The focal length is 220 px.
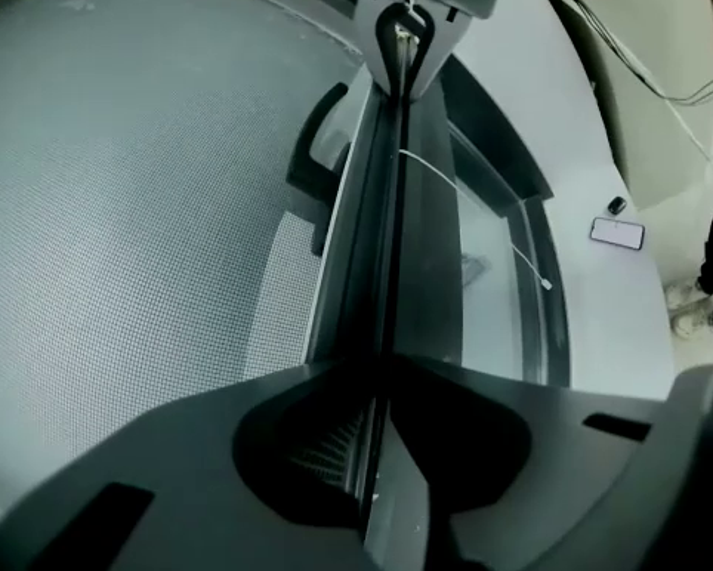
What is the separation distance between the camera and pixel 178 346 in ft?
0.42

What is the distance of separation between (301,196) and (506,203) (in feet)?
2.52

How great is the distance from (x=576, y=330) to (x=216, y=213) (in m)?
0.83

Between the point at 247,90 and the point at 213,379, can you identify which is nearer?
the point at 213,379

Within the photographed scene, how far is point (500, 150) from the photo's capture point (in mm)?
495

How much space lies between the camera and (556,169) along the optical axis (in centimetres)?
51.1

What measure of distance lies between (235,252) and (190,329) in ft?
0.20

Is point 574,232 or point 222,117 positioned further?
point 574,232

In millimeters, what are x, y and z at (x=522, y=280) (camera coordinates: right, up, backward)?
(528, 3, -606)

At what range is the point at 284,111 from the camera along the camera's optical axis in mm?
191

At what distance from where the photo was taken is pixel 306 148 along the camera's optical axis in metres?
0.16

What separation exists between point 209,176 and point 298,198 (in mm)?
77

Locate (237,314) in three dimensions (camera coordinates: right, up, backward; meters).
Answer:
(-0.084, -0.022, -0.151)

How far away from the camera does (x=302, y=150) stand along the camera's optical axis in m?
0.16

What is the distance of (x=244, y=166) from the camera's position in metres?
0.16

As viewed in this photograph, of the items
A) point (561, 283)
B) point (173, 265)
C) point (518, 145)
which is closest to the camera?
point (173, 265)

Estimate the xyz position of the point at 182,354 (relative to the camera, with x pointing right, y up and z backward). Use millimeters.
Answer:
(-114, -48, -128)

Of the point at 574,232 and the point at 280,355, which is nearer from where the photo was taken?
the point at 280,355

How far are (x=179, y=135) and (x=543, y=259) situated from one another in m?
0.88

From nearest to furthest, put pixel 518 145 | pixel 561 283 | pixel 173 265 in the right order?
pixel 173 265 → pixel 518 145 → pixel 561 283

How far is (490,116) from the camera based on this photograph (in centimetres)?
40.7

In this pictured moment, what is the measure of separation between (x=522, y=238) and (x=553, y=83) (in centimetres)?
48.9

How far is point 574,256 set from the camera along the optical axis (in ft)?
1.71
